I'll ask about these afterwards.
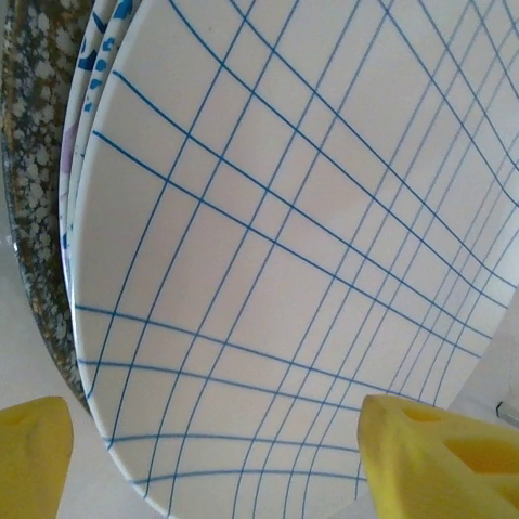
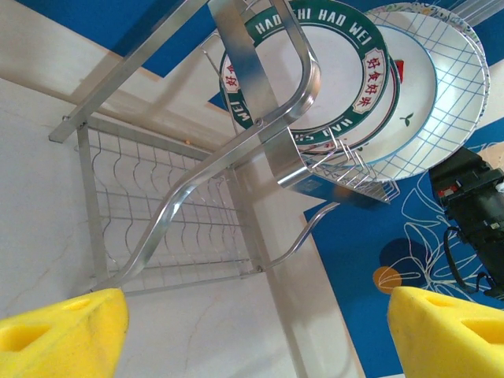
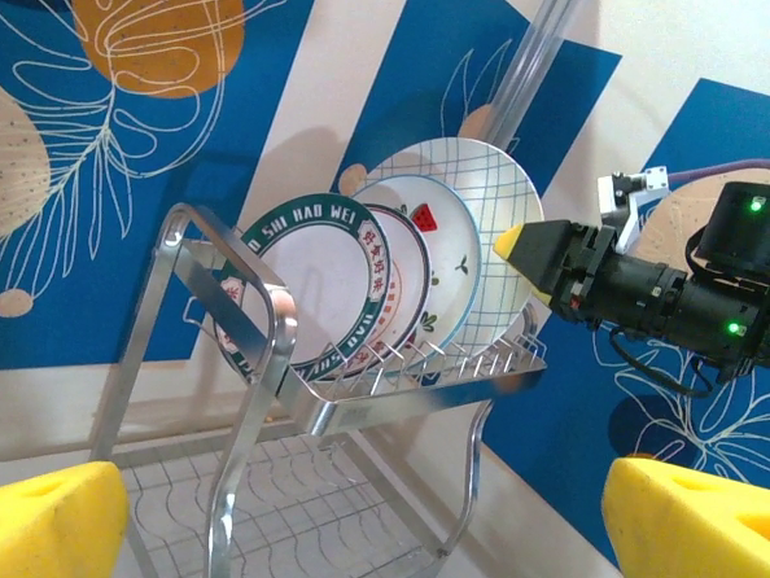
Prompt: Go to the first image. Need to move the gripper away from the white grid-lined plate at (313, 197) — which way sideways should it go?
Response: left

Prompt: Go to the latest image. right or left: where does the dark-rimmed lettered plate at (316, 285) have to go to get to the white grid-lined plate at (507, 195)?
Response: right

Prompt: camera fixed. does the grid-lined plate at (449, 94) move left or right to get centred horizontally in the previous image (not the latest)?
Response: left

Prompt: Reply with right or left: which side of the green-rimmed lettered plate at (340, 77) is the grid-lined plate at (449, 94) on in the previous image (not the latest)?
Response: right

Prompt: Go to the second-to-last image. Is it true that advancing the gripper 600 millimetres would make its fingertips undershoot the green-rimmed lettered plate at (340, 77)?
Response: no

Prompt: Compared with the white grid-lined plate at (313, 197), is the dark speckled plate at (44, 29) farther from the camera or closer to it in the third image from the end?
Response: closer

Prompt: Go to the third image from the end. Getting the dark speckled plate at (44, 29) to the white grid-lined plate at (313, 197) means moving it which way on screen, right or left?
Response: right

